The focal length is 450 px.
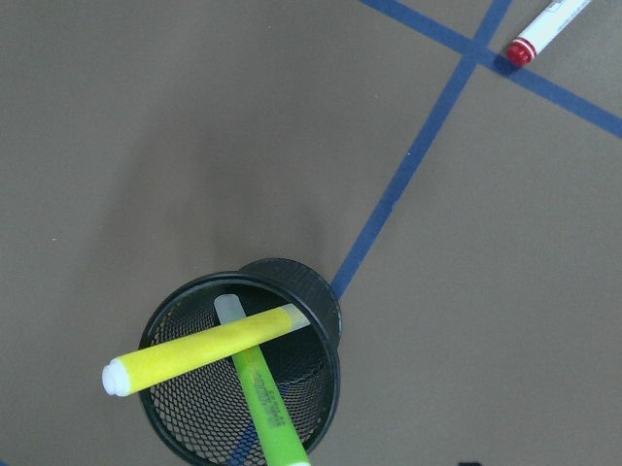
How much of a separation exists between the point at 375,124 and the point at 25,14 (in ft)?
0.81

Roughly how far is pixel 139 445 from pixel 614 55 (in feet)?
1.27

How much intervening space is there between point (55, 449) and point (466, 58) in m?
0.38

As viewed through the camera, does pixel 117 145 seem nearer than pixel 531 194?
No

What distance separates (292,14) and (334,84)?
52mm

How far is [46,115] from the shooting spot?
0.993 ft

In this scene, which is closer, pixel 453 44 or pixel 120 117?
pixel 453 44

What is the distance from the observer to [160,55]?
0.29m

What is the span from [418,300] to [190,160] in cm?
17.1

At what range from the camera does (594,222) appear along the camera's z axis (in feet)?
0.87

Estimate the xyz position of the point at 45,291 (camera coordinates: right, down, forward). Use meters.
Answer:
(-0.182, 0.039, 0.309)

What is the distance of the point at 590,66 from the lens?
0.26 m

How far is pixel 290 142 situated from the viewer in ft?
0.93

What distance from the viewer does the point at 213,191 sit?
0.957 feet

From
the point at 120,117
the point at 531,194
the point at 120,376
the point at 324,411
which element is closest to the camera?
the point at 120,376

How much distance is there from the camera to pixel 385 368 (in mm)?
285

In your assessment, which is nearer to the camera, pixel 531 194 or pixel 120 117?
pixel 531 194

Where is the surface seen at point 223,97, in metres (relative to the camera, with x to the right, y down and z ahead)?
(-0.056, -0.088, 0.288)

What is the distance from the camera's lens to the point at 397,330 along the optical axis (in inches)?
11.13

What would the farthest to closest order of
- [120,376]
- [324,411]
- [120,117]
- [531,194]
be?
[120,117] → [531,194] → [324,411] → [120,376]

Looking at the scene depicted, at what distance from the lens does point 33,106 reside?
303 mm

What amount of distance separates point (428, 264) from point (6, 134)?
29.5 cm

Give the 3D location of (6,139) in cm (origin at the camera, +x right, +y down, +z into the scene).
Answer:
(-20.8, -6.5, 30.7)
